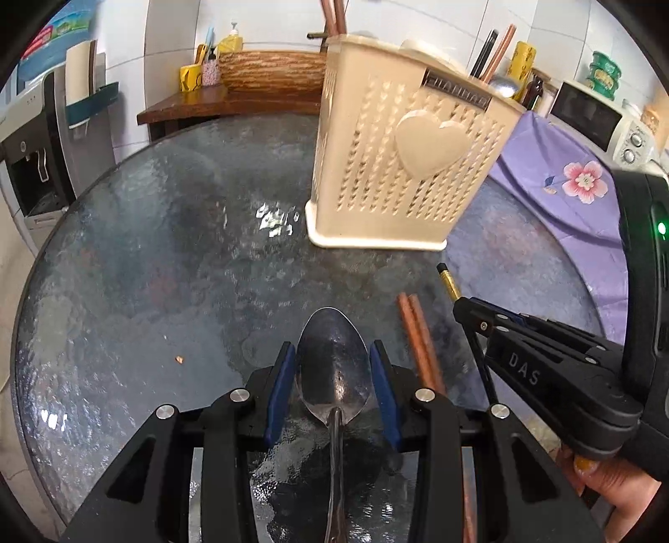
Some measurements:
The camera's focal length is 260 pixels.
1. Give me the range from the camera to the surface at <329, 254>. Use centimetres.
about 20.4 cm
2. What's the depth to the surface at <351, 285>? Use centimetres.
about 18.8 cm
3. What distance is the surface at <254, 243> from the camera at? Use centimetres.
about 19.7 cm
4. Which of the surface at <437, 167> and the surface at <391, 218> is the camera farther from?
the surface at <391, 218>
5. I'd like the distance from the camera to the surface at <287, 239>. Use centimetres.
about 20.6 cm
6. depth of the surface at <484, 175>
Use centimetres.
about 16.6 cm
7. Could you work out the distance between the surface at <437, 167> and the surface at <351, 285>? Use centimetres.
about 10.6 cm
